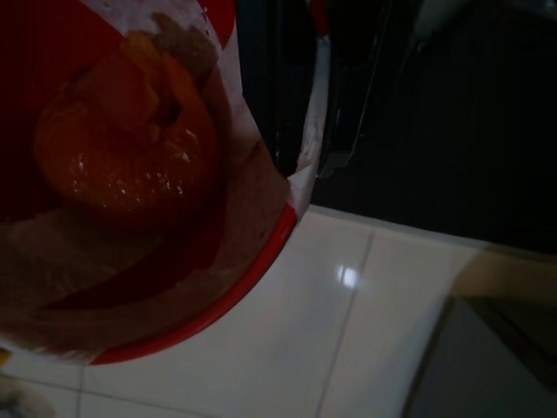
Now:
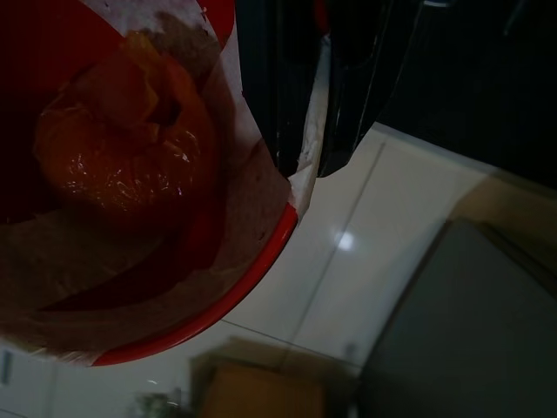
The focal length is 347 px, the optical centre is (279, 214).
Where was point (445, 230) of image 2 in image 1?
[447, 306]
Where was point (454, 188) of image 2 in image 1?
[450, 266]
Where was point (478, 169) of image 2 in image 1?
[470, 245]
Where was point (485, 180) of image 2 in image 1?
[478, 254]
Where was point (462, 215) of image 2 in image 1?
[462, 290]
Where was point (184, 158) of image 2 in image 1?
moved
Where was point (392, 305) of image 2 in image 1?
[406, 383]
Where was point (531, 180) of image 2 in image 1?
[524, 248]
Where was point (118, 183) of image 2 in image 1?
moved
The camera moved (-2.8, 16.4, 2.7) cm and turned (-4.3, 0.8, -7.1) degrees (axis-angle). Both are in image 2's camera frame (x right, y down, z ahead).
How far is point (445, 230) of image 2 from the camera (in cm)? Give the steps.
In image 1: (447, 306)
Lens distortion: small
Without the rotation = (447, 306) rotated by (4.3, -0.8, 7.1) degrees = (427, 297)
Shift in y = 297 - 230 = 67 px
Pixels from centre = 297 - 214 = 83 px
Depth = (focal length * move down - pixels from centre * move ahead) / shift = (347 * 16.4 - 83 * 2.7) / 67 = (5690.8 - 224.1) / 67 = 5466.7 / 67 = 81.6 cm
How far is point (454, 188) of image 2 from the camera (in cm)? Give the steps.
In image 1: (450, 266)
Lens distortion: small
Without the rotation = (450, 266) rotated by (4.3, -0.8, 7.1) degrees = (436, 259)
Shift in y = 259 - 188 = 71 px
Pixels from centre = 259 - 214 = 45 px
Depth = (focal length * move down - pixels from centre * move ahead) / shift = (347 * 16.4 - 45 * 2.7) / 71 = (5690.8 - 121.5) / 71 = 5569.3 / 71 = 78.4 cm
